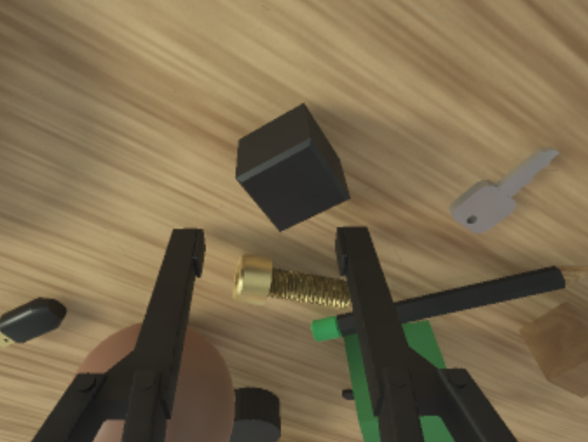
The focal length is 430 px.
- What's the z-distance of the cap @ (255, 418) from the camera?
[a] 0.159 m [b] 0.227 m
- b
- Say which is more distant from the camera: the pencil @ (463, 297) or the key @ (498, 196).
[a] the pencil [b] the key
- a
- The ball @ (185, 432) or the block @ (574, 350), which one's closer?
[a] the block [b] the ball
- b
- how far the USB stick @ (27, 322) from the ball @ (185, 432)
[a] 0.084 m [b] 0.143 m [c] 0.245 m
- a
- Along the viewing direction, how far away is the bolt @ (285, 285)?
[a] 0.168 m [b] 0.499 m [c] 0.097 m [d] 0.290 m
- a
